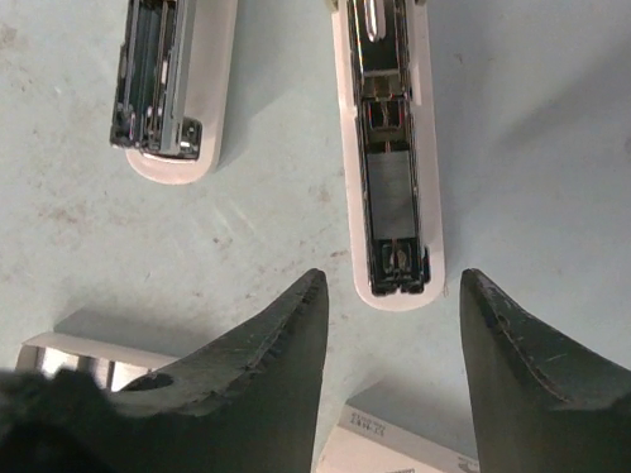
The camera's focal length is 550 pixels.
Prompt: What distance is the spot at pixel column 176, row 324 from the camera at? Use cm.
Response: 19.8 centimeters

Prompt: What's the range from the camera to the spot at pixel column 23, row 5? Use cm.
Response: 19.4 centimeters

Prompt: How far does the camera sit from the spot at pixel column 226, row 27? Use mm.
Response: 178 millimeters

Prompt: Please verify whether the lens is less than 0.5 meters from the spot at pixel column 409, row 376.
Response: yes

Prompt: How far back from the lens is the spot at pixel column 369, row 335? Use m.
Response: 0.187 meters

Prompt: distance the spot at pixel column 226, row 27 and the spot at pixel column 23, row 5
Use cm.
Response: 7.2 centimeters

